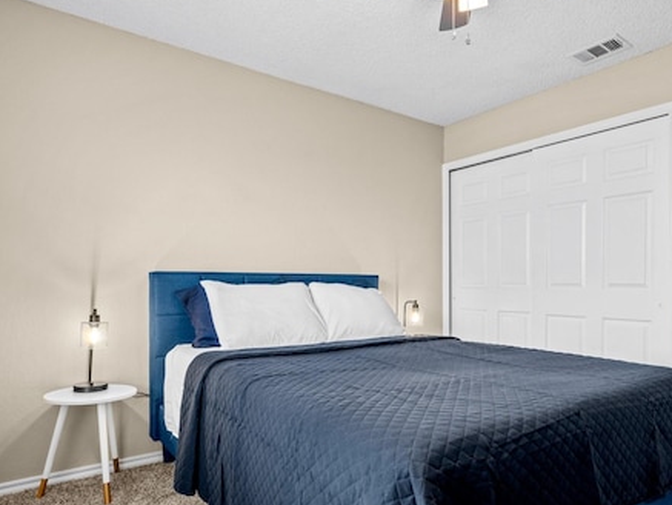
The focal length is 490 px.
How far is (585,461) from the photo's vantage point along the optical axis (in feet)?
4.29

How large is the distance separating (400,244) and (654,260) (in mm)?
1892

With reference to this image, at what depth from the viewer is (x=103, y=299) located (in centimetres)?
282

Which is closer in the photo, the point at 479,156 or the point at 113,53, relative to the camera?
the point at 113,53

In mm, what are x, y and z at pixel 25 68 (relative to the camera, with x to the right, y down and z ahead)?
(-1599, -943, 2704)

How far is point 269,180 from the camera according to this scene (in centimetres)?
350

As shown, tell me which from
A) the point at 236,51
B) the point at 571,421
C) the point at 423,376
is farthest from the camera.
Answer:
the point at 236,51

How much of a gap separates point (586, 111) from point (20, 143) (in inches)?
139

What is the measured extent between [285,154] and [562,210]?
82.4 inches

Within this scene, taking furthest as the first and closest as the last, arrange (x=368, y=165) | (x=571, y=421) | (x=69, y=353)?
(x=368, y=165)
(x=69, y=353)
(x=571, y=421)

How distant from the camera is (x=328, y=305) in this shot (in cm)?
308

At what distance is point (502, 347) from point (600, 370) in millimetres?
733

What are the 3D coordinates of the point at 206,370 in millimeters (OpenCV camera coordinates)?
(-542, 501, 2084)

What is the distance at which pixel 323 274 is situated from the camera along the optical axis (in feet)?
11.9

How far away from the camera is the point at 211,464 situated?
6.10 feet

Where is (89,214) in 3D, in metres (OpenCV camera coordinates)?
(-1.35, -0.20, 2.82)

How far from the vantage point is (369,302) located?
10.5ft

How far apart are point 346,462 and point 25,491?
2.19 meters

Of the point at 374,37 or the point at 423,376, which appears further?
the point at 374,37

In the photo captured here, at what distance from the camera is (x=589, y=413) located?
4.59ft

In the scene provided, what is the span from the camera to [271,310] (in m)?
2.83

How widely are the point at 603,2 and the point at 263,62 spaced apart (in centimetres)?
204

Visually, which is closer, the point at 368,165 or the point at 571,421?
the point at 571,421
